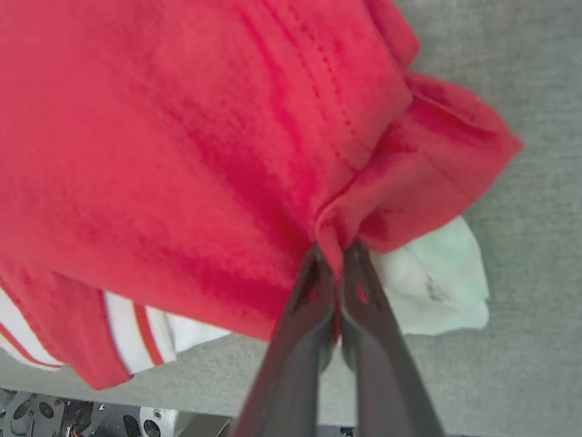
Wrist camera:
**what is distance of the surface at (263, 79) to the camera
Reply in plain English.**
The distance between the lens and the surface at (263, 79) is 3.7 in.

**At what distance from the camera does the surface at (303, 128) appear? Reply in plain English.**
Measured from the camera, the surface at (303, 128) is 3.6 in away.

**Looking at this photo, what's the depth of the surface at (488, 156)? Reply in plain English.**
The distance between the lens and the surface at (488, 156) is 3.4 in.

